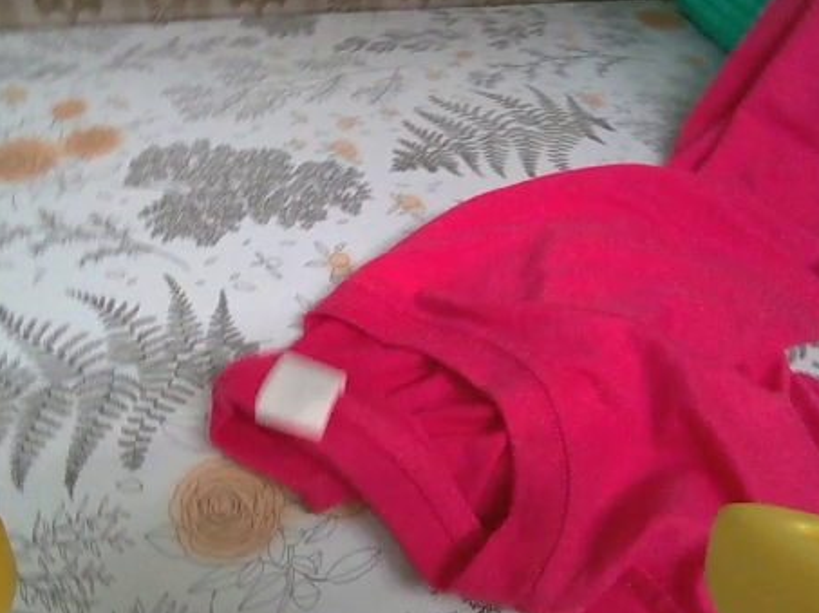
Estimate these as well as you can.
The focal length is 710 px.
Input: Relative to the red cloth at (x=572, y=382), is steering to the left a move away from or toward it?
A. away from
B. toward
Output: A. away from
Input: Which half of the frame is the worse place to drop a tool that must not touch the part of the red cloth at (x=572, y=382), left or right?
A. left
B. right
Output: B. right
